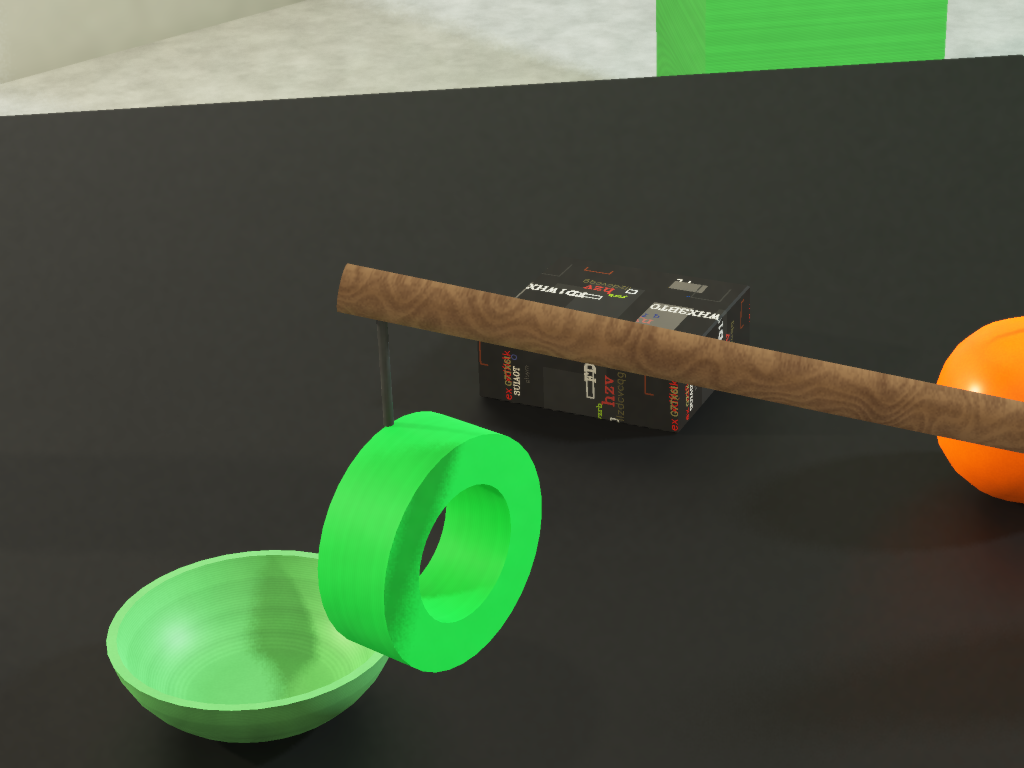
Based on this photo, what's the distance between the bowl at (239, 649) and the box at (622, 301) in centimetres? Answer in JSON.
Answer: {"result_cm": 23.9}
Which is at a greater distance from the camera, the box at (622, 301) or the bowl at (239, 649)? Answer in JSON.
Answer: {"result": "box"}
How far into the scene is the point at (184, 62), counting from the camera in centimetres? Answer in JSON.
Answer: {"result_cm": 330.2}
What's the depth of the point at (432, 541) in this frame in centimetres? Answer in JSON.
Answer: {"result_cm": 74.0}
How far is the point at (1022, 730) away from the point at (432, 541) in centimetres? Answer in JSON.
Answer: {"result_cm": 21.3}
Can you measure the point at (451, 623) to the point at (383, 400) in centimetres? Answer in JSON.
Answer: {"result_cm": 5.2}
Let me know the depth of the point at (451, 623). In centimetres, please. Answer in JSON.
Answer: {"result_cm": 47.8}
